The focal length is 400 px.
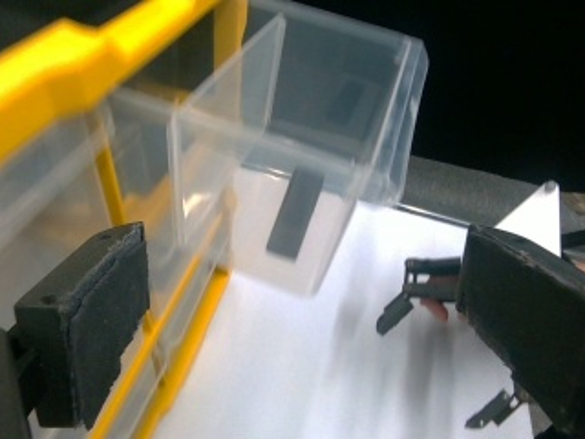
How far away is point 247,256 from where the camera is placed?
0.181 meters

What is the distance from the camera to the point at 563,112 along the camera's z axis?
1271mm

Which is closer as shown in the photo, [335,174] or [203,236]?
[335,174]

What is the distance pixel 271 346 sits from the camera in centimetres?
39.2

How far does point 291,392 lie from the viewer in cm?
36.5

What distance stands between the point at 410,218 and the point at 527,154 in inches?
43.25

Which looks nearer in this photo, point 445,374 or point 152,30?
point 152,30

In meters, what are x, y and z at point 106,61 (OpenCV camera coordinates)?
(-0.061, -0.052, 0.125)

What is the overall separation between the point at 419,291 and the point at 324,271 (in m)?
0.208

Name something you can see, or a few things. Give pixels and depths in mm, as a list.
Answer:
- dark block (295, 213): 157 mm

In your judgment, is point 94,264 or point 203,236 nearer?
point 94,264

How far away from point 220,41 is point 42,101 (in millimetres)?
137

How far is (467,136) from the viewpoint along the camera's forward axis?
1.384m

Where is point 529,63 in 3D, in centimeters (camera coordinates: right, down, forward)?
(67.9, -45.0, 117.6)

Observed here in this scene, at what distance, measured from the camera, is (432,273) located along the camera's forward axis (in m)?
0.367

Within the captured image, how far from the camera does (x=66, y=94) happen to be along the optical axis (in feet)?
0.380

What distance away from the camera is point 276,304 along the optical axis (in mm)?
425

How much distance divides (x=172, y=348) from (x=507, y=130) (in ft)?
4.442
